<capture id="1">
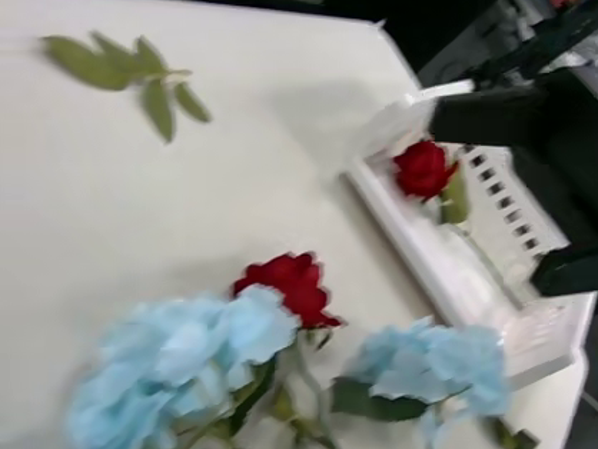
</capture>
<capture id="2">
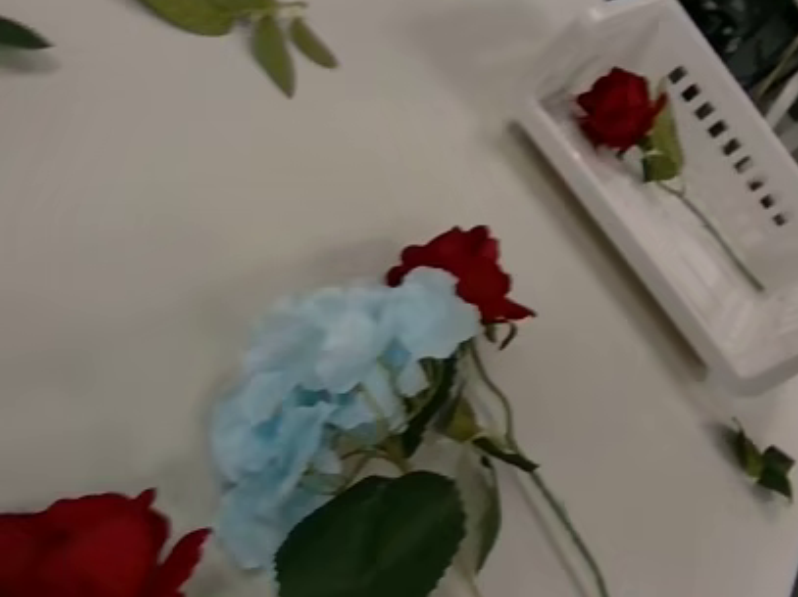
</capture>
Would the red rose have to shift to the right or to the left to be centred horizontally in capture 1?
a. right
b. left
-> b
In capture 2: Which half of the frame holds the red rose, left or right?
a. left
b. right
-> a
